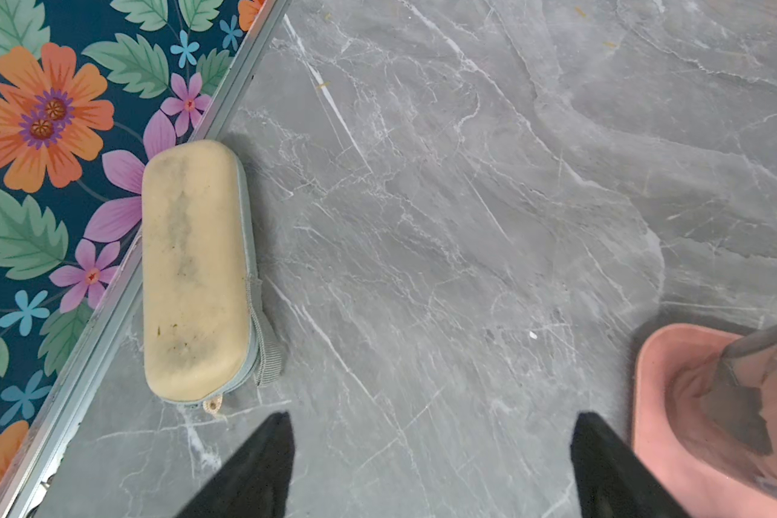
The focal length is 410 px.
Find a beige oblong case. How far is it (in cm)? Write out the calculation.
Pixel: (207, 326)
Endpoints: (168, 150), (220, 394)
Apparent span = √((220 - 168)² + (394 - 150)²) = 249 px
Actual span ≈ 17.4 cm
Distance from the camera = focal length × actual span / apparent span = 410 × 17.4 / 249 = 28.7 cm
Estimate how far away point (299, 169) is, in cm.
35.5
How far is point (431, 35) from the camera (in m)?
0.404
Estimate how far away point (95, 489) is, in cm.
27.2
